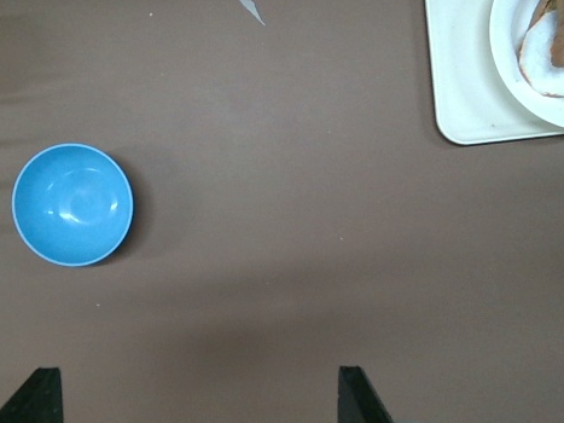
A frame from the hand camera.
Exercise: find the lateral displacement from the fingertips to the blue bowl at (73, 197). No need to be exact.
About 18 cm to the left.

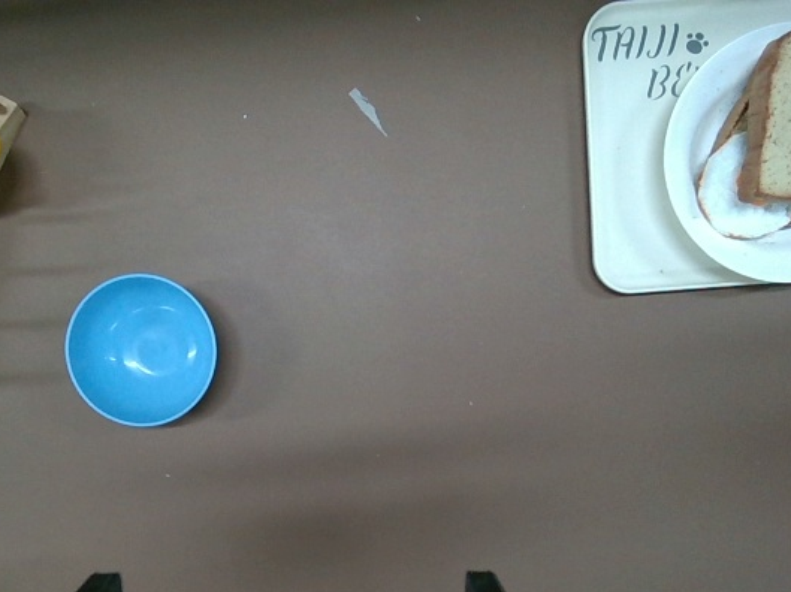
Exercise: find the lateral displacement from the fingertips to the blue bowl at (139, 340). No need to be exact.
About 17 cm to the left.

